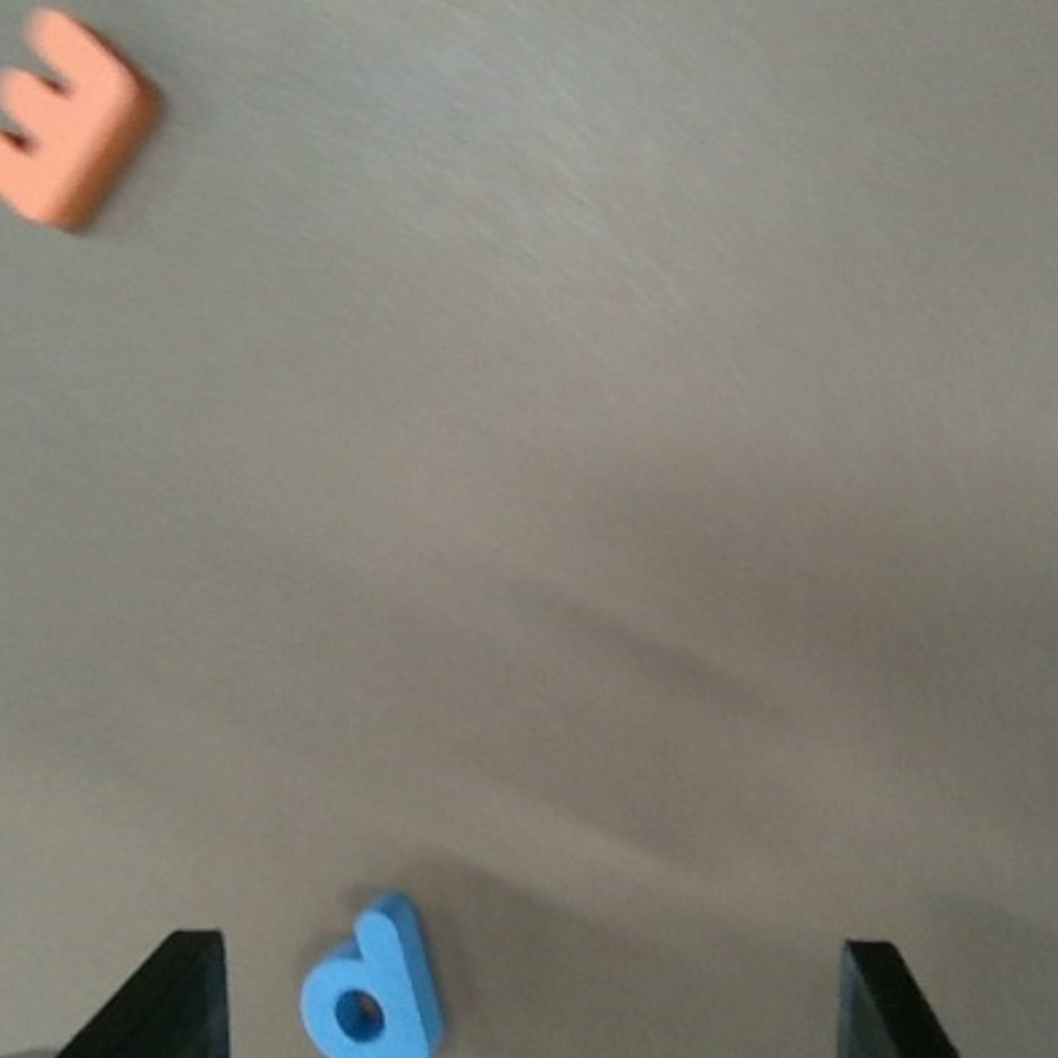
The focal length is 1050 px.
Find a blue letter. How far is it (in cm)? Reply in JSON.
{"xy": [367, 1000], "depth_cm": 21.0}
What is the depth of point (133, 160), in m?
0.181
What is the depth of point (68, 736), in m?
0.209
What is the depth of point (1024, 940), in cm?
18.3
